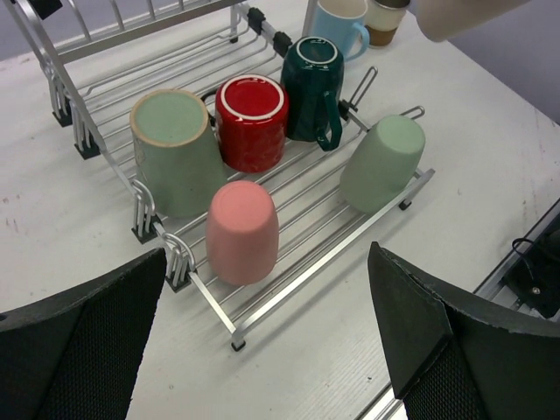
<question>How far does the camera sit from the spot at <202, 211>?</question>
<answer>0.395 m</answer>
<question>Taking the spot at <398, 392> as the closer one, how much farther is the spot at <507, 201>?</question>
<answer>0.409 m</answer>
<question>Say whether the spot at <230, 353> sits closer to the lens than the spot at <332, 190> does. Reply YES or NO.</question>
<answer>YES</answer>
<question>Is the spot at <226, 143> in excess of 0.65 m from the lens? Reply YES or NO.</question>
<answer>NO</answer>
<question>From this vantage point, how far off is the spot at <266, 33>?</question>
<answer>0.517 m</answer>
